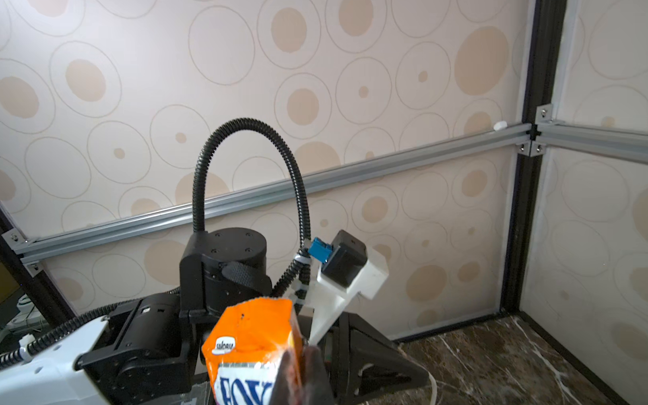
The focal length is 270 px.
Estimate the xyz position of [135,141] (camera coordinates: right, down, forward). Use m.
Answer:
(-0.335, -0.101, 0.448)

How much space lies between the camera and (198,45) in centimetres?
42.2

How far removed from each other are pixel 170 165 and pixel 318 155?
0.277m

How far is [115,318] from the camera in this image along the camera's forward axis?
235mm

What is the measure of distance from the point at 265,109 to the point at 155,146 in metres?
0.208

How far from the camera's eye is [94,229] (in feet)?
1.538

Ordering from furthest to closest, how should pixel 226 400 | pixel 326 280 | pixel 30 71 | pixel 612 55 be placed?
pixel 612 55 > pixel 30 71 > pixel 326 280 > pixel 226 400

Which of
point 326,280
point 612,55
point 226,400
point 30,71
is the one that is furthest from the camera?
point 612,55

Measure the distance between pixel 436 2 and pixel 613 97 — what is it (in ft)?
0.995

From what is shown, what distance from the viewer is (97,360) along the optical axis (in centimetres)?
19.2

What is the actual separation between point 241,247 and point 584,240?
641mm

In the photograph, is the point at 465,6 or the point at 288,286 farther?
the point at 465,6

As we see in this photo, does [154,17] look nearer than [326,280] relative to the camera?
No

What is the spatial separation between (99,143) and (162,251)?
21.7 centimetres

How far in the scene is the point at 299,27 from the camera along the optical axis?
17.46 inches

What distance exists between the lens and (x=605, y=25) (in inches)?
17.66

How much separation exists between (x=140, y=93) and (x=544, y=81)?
0.716 m

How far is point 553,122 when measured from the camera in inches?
21.14

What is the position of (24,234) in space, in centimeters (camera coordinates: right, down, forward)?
(-57.2, 5.7, 46.0)

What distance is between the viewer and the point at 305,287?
226mm

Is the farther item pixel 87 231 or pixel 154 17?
pixel 87 231

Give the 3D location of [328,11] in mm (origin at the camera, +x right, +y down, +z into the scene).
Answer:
(6, -290, 445)

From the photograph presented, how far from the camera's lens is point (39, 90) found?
39.6cm
